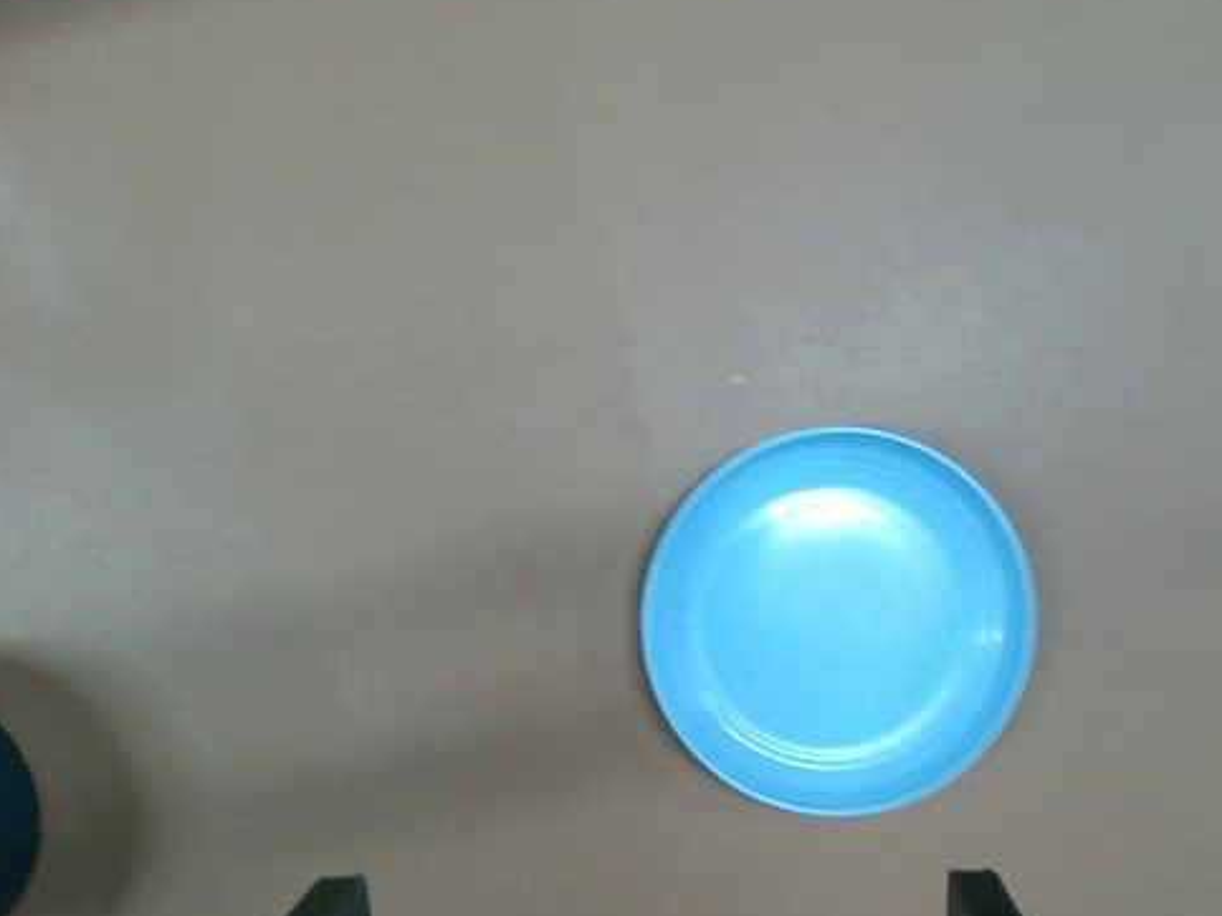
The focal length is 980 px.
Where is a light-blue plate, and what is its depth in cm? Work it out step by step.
Pixel: (838, 618)
Edges: (641, 621), (1036, 621)
Apparent span = 1036 - 641 = 395 px
Actual span ≈ 20.1 cm
Distance from the camera = focal length * actual span / apparent span = 980 * 20.1 / 395 = 49.9 cm
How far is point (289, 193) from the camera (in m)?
0.493
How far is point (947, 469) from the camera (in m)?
0.496
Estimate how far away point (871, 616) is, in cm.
50.8
